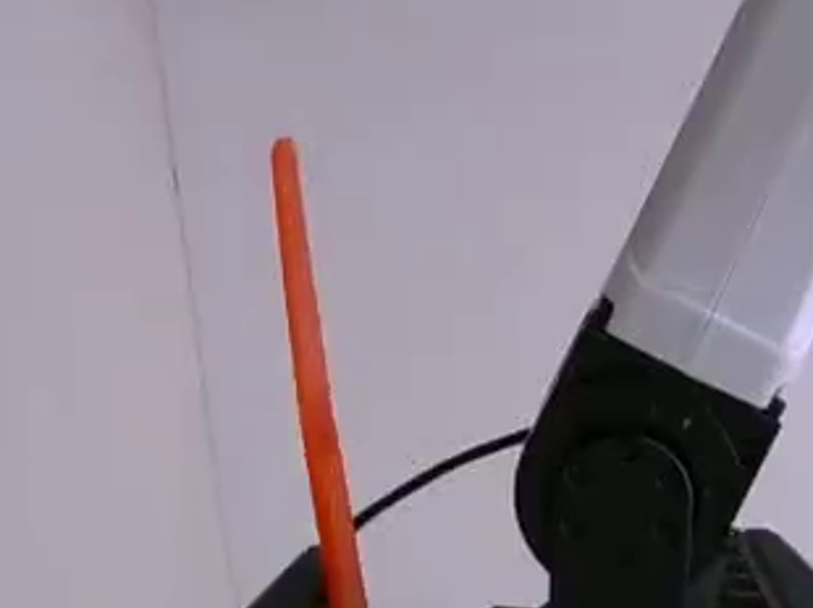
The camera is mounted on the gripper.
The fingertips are 344 mm off the table.
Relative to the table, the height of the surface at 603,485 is 346 mm.
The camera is 351 mm above the table.
